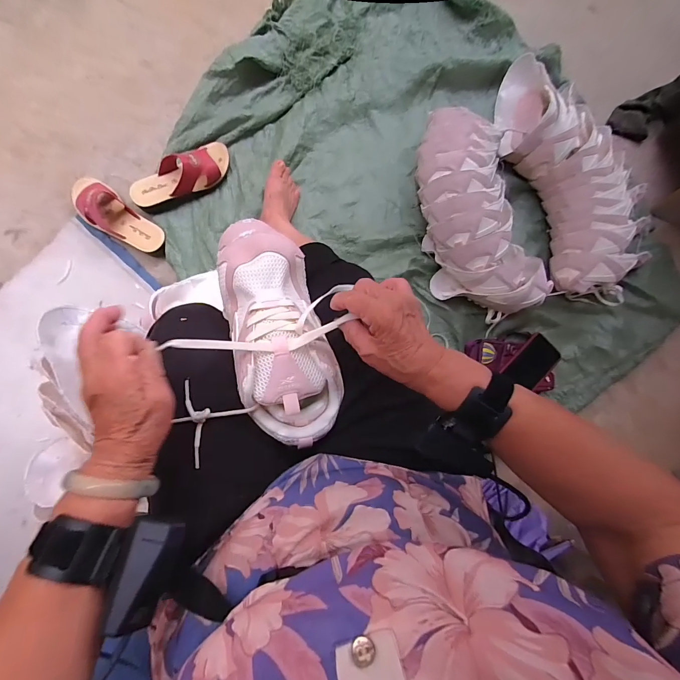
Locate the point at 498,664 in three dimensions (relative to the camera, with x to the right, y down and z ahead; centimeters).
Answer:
(7.5, 15.3, 16.5)

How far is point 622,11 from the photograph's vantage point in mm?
839

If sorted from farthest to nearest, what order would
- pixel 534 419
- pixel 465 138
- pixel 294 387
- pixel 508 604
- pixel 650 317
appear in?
pixel 650 317, pixel 465 138, pixel 294 387, pixel 534 419, pixel 508 604

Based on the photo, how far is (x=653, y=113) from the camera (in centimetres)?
92.1

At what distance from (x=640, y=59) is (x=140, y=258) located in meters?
1.243

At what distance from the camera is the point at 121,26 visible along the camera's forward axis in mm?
825

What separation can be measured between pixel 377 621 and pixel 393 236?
0.721m

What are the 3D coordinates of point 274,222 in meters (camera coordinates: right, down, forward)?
(-0.135, -0.240, 0.716)

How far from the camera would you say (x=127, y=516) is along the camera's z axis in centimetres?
25.9

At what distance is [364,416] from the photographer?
428mm

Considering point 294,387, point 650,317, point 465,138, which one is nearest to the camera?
point 294,387

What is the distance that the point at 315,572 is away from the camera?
24.6 cm

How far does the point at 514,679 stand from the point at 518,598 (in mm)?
42

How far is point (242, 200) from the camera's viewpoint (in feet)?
2.542

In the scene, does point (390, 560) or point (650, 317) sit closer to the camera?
point (390, 560)

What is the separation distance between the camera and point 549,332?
0.840m

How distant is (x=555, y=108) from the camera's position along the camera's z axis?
72.5cm

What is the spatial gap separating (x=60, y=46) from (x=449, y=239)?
3.281ft

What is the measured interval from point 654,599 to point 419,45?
1.118 metres

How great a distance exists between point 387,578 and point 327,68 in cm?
100.7

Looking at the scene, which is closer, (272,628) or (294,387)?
(272,628)

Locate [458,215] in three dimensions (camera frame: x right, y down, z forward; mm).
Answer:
(233, -245, 688)

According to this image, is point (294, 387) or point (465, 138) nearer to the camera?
point (294, 387)
